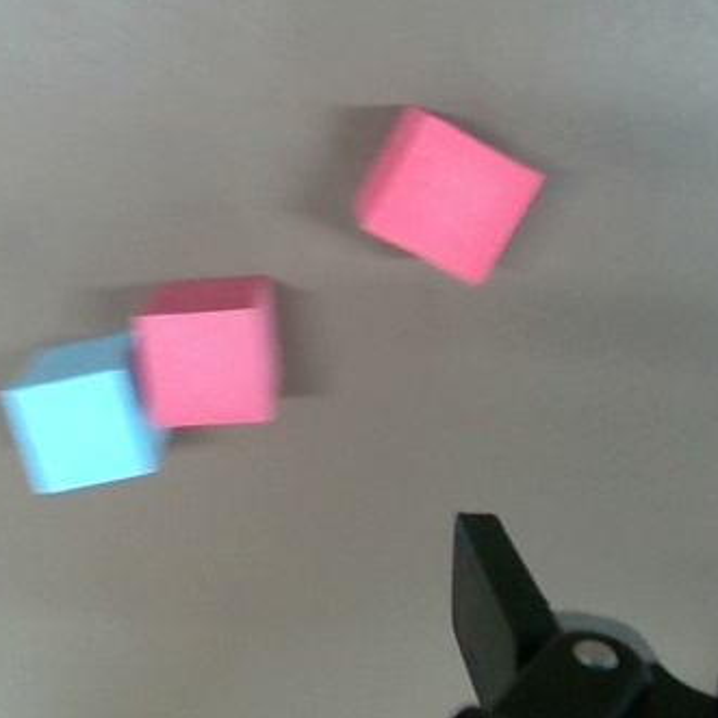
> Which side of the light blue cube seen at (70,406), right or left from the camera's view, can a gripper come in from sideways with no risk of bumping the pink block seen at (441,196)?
left
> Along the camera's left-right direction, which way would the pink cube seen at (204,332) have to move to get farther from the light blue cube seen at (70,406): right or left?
right
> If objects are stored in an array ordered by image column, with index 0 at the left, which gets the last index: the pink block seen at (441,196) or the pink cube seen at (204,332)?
the pink block
